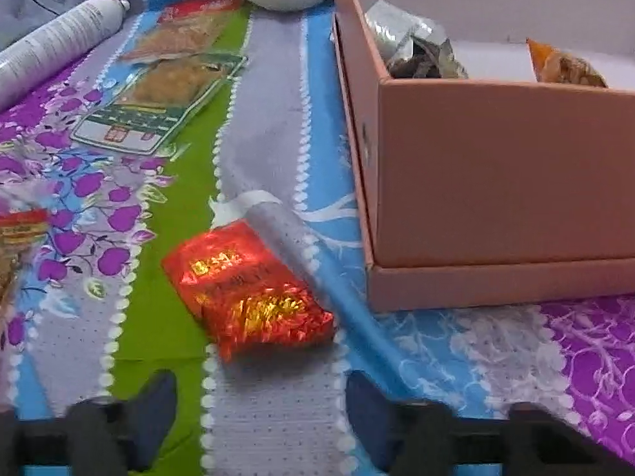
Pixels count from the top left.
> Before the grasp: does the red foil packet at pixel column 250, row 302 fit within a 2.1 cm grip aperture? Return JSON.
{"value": false}
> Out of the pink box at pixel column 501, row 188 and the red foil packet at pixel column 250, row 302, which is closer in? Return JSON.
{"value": "pink box"}
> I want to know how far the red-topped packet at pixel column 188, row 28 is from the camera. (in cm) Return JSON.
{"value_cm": 47.3}
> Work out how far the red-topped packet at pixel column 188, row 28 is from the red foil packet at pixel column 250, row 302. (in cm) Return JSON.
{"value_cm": 38.4}
